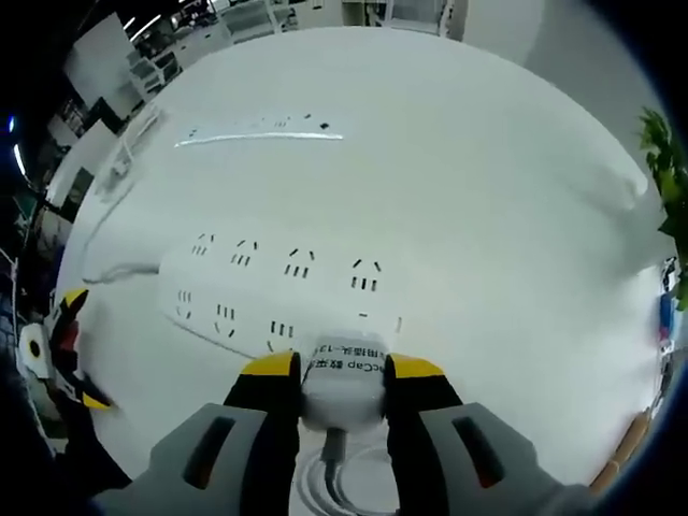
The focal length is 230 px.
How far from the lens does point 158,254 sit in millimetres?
196

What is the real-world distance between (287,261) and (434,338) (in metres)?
0.121

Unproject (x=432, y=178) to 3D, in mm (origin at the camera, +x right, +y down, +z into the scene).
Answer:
(86, -75, 195)

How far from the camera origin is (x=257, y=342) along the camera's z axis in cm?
13.5

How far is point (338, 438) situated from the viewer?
2.80 inches

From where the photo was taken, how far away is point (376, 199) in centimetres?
19.1

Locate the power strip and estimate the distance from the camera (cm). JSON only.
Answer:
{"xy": [280, 296], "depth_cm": 13.8}

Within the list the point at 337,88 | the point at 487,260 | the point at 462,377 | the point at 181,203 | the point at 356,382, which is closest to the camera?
the point at 356,382

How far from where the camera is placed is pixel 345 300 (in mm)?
137

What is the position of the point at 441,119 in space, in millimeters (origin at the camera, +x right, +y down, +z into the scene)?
(123, -171, 226)

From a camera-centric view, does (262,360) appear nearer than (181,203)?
Yes

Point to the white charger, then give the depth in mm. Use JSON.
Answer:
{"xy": [342, 378], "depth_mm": 83}

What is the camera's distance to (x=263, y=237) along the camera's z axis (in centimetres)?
16.2

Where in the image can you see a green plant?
(669,161)

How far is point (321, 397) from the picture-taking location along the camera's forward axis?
0.077m

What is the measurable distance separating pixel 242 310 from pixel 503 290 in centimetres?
20.7

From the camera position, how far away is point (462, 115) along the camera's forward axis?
0.230 meters

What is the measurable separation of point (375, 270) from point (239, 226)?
0.430 ft

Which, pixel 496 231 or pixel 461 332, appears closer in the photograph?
pixel 461 332

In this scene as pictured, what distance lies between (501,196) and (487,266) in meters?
0.085
